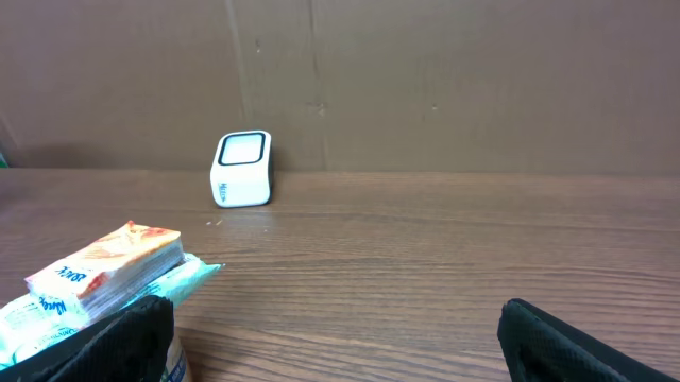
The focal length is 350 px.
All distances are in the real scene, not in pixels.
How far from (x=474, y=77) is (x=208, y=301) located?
0.489 meters

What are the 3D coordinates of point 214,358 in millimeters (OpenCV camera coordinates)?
(-107, 147, 299)

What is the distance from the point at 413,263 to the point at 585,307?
166 millimetres

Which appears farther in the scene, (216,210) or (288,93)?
(288,93)

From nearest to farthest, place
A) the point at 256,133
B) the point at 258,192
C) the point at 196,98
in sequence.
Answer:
the point at 258,192 → the point at 256,133 → the point at 196,98

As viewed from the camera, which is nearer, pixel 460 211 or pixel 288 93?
pixel 460 211

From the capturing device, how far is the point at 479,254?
403 millimetres

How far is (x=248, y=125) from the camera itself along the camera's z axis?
0.657 metres

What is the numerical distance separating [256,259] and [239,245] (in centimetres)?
4.3

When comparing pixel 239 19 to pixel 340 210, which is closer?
pixel 340 210

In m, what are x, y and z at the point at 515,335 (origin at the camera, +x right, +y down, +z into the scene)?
(0.045, 0.037, 0.086)

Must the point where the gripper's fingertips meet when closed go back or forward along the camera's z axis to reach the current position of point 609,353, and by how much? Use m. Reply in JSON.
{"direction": "back", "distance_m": 0.032}

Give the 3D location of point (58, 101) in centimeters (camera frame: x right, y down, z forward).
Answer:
(-59.5, -18.9, 73.0)

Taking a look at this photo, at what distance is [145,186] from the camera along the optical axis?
0.657 metres

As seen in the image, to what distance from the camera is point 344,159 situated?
64.5cm

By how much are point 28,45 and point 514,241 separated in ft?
3.106

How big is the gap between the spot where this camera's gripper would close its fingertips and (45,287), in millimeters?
180

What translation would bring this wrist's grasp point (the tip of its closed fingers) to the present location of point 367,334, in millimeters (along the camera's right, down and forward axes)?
(27, 96, 215)

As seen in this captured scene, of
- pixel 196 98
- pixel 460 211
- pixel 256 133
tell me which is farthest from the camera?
pixel 196 98

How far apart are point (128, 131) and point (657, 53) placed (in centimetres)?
92.3

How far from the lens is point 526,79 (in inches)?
20.57

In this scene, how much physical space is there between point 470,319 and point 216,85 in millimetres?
565

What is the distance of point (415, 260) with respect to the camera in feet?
1.316

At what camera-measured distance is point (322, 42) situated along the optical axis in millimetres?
563

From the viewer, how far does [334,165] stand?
25.80 inches

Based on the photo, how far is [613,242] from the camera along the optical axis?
0.403 meters

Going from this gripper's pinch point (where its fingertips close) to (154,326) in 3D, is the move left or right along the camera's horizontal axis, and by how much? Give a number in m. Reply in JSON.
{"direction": "left", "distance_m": 0.046}
